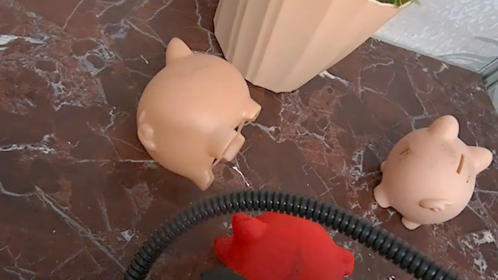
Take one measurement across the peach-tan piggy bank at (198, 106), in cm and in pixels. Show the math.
Physical size ≈ 11.0 cm
Opposite edges: (166, 168), (224, 60)
Size in the image = √((224 − 166)² + (168 − 60)²) = 123 px
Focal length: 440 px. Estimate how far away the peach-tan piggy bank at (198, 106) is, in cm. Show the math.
Depth = focal length × physical size ÷ size in the image = 440 × 11.0 ÷ 123 = 39.3 cm
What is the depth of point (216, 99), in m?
0.393
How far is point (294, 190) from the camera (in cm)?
52.3
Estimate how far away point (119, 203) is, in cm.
41.9
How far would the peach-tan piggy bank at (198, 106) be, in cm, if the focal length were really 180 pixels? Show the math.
Depth = focal length × physical size ÷ size in the image = 180 × 11.0 ÷ 123 = 16.1 cm
